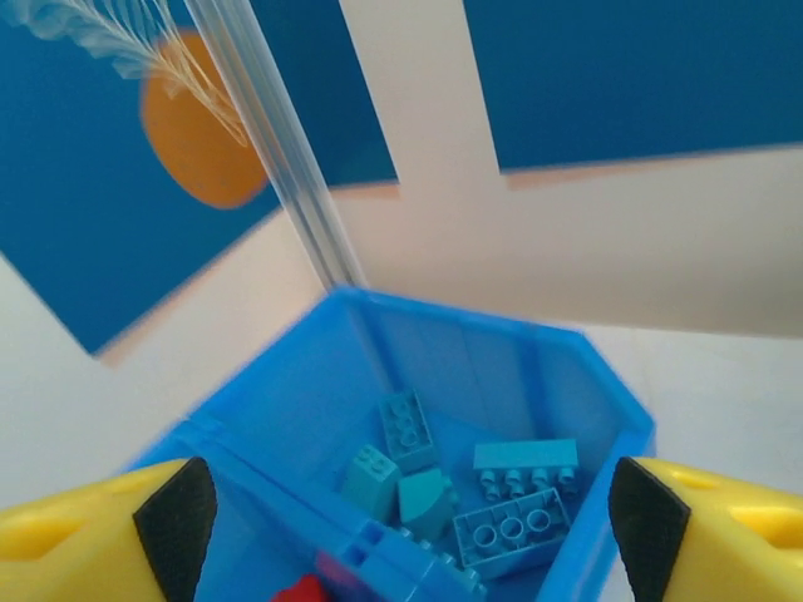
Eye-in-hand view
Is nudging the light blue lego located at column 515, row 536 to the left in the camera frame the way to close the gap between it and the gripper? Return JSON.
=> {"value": "yes"}
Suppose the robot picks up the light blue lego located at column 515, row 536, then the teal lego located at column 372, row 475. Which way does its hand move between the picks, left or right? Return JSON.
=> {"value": "left"}
